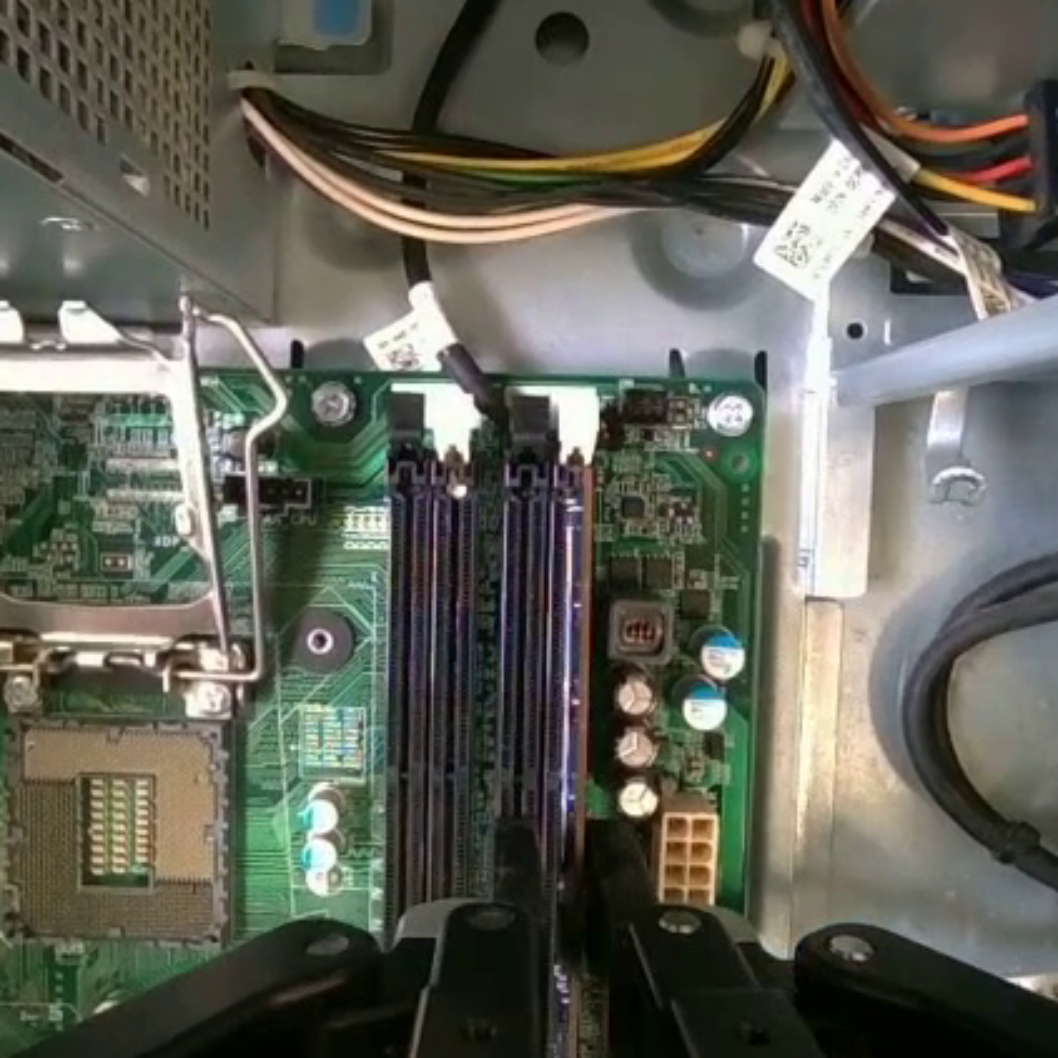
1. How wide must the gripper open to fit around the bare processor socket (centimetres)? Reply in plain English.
A grasp on the bare processor socket requires a jaw opening of about 3.9cm.
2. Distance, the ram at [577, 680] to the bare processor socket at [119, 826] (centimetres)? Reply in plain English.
The ram and the bare processor socket are 9.2cm apart.
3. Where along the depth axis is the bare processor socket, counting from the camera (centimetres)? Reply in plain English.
In this image, the depth of the bare processor socket is roughly 18.4cm.
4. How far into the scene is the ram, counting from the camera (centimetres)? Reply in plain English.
The camera depth at the ram is 16.3cm.
